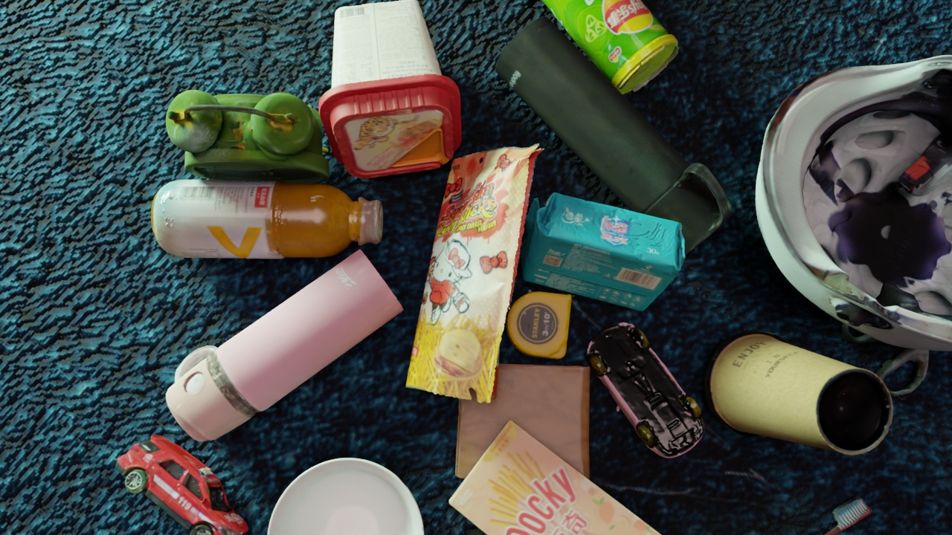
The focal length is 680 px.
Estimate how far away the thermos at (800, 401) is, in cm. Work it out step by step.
Opposite edges: (708, 373), (893, 412)
True span parallel to the image plane ≈ 15.0 cm
Span in the image = √((893 - 708)² + (412 - 373)²) = 189 px
Depth = focal length · true span / span in the image = 680 · 15.0 / 189 = 54.0 cm
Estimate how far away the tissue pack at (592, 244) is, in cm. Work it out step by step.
Opposite edges: (525, 229), (681, 268)
True span parallel to the image plane ≈ 13.6 cm
Span in the image = √((681 - 525)² + (268 - 229)²) = 161 px
Depth = focal length · true span / span in the image = 680 · 13.6 / 161 = 57.4 cm
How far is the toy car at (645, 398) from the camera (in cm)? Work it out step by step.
Opposite edges: (600, 332), (691, 449)
True span parallel to the image plane ≈ 12.8 cm
Span in the image = √((691 - 600)² + (449 - 332)²) = 148 px
Depth = focal length · true span / span in the image = 680 · 12.8 / 148 = 58.8 cm
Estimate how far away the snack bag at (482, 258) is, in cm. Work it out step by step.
Opposite edges: (500, 147), (450, 397)
True span parallel to the image plane ≈ 21.2 cm
Span in the image = √((500 - 450)² + (397 - 147)²) = 255 px
Depth = focal length · true span / span in the image = 680 · 21.2 / 255 = 56.5 cm
